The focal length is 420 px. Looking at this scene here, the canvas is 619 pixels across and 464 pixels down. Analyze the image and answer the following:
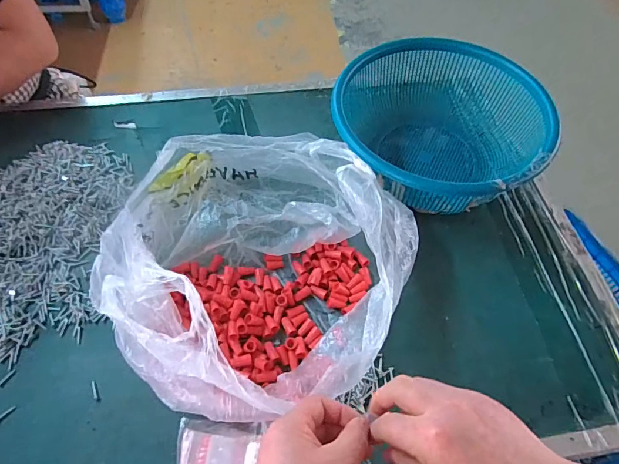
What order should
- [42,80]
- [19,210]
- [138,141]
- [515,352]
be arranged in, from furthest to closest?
[42,80]
[138,141]
[19,210]
[515,352]

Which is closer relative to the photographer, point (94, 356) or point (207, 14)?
point (94, 356)

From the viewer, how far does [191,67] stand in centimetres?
196.9

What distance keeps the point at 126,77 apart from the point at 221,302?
5.930ft

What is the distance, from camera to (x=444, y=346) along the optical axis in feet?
1.593

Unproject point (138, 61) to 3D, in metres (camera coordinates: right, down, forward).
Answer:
(-0.817, -0.812, 2.002)

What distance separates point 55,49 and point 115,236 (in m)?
0.416

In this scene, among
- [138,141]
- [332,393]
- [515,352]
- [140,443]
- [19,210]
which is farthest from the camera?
[138,141]

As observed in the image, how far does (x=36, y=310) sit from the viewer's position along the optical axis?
0.488 metres

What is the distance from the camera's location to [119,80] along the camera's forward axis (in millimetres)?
1911

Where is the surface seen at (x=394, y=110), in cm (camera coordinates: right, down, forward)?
(13.3, -19.0, 65.6)

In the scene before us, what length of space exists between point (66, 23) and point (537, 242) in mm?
2356

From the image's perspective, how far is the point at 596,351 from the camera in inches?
19.01

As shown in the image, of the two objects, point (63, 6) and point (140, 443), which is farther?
point (63, 6)

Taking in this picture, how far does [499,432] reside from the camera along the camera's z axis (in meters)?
0.288

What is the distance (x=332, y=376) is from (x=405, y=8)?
242.5 centimetres

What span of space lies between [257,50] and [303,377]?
6.526ft

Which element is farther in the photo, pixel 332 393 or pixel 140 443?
pixel 140 443

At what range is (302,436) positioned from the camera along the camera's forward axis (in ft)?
0.983

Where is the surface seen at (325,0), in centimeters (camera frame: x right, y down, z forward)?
(8.6, -127.4, 231.1)

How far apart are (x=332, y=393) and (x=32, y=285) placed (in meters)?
0.384

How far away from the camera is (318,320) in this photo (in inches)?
19.42

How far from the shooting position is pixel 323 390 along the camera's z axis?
385 millimetres
